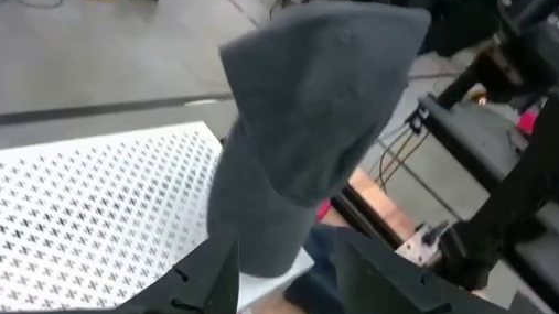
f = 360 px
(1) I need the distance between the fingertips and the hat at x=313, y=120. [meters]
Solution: Approximately 0.131 meters.
